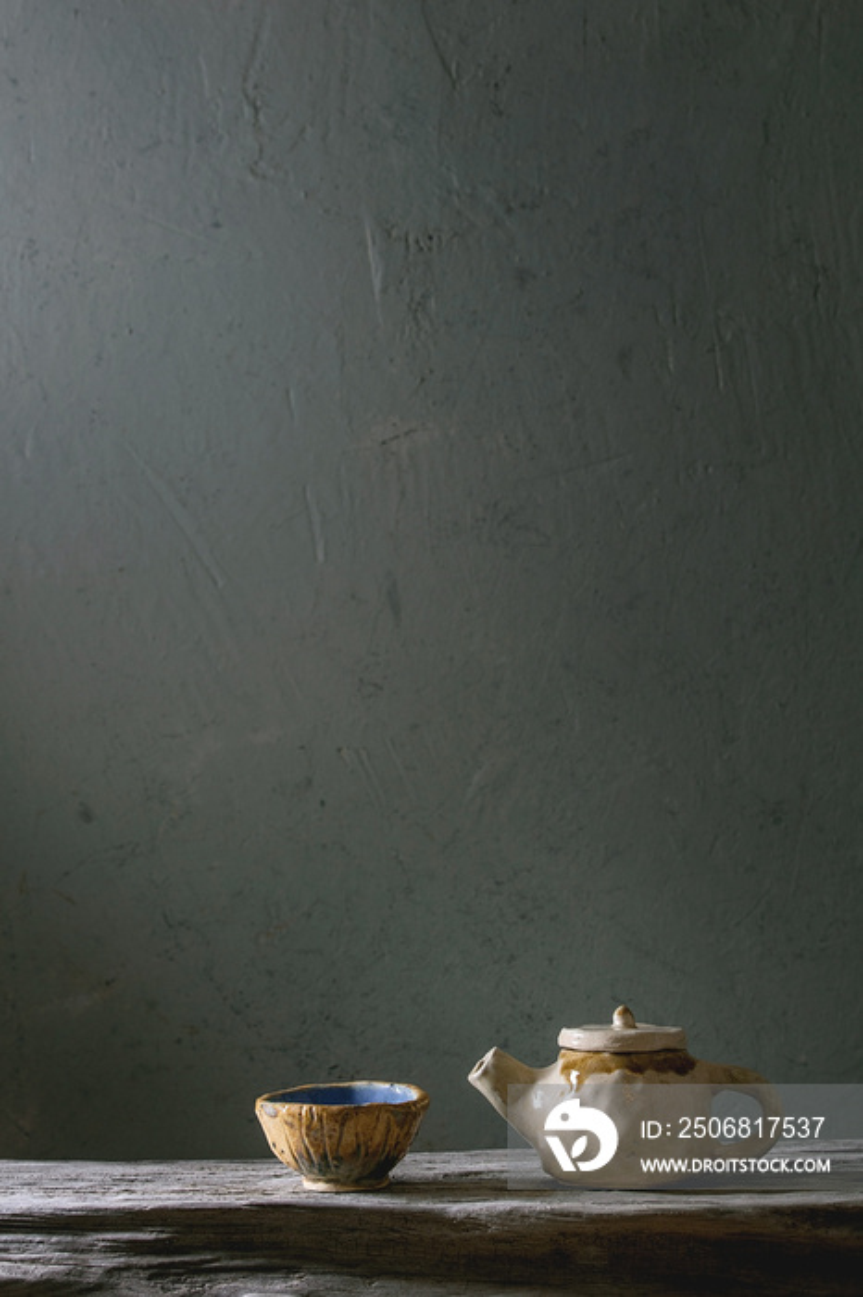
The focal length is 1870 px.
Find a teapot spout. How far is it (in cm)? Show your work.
Position in the image: (500, 1079)
Opposite edges: (489, 1049), (513, 1123)
Apparent size = sqrt((513 - 489)**2 + (1123 - 1049)**2) = 78 px
Actual size ~ 4.4 cm
Distance from the camera = focal length * actual size / apparent size = 1870 * 4.4 / 78 = 105.5 cm
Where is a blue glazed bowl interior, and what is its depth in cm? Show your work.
Position in the image: (347, 1094)
Opposite edges: (267, 1095), (415, 1092)
Apparent size = sqrt((415 - 267)**2 + (1095 - 1092)**2) = 148 px
Actual size ~ 8.5 cm
Distance from the camera = focal length * actual size / apparent size = 1870 * 8.5 / 148 = 107.4 cm
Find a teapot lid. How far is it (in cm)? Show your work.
Position in the image: (623, 1036)
Opposite edges: (558, 1036), (684, 1034)
Apparent size = sqrt((684 - 558)**2 + (1036 - 1034)**2) = 126 px
Actual size ~ 6.9 cm
Distance from the camera = focal length * actual size / apparent size = 1870 * 6.9 / 126 = 102.4 cm
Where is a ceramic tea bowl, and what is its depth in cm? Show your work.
Position in the image: (343, 1131)
Opposite edges: (265, 1134), (419, 1123)
Apparent size = sqrt((419 - 265)**2 + (1134 - 1123)**2) = 154 px
Actual size ~ 8.4 cm
Distance from the camera = focal length * actual size / apparent size = 1870 * 8.4 / 154 = 102.0 cm
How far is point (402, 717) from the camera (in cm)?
119.2
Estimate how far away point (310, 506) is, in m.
1.21
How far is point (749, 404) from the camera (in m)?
1.20
